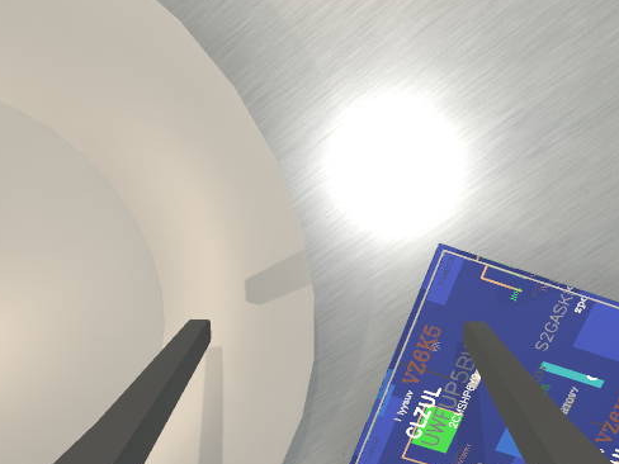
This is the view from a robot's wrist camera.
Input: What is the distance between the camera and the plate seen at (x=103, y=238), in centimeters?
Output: 16.4
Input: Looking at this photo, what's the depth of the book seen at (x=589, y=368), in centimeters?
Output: 15.2
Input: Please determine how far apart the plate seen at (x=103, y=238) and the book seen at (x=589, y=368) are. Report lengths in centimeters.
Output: 17.6
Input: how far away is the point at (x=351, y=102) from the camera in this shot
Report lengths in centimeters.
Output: 14.7
